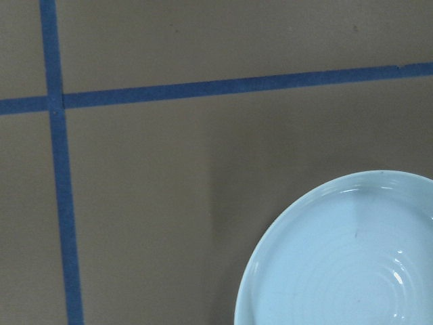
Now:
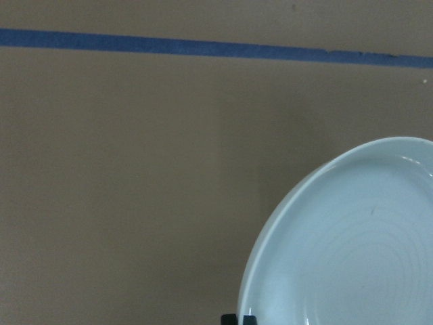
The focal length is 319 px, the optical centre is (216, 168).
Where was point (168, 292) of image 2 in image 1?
out of view
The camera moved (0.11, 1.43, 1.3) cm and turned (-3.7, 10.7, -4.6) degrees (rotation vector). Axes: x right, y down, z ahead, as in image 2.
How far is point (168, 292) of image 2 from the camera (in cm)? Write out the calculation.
Match in image 1: out of view, so can't triangulate
Depth: about 21.2 cm
